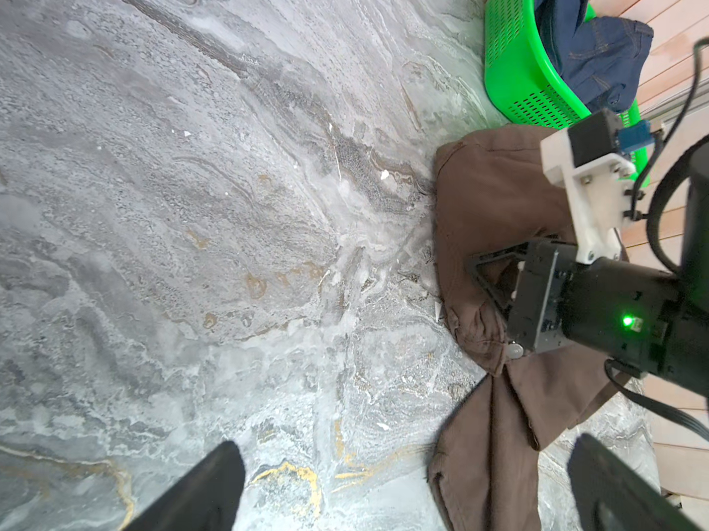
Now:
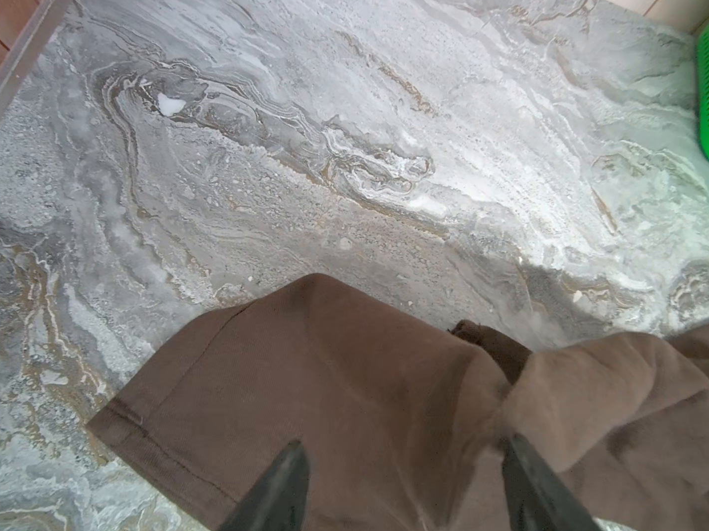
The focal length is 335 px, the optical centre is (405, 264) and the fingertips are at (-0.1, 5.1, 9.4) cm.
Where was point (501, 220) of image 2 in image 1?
[311, 81]
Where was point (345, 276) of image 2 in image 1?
[74, 72]
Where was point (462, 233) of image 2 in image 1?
[264, 78]
